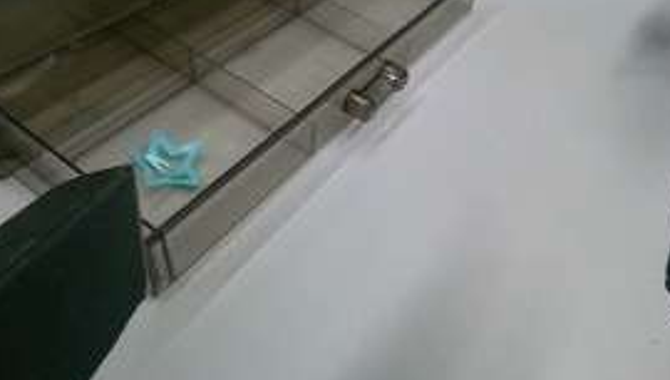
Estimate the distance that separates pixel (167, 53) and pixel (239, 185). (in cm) 9.5 cm.
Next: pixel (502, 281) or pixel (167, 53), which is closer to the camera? Pixel (502, 281).
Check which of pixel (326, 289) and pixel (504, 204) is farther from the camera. Pixel (504, 204).
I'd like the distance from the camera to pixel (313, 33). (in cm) 26.6 cm.
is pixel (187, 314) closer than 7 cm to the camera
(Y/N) N.
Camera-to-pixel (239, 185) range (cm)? 17.5 cm.
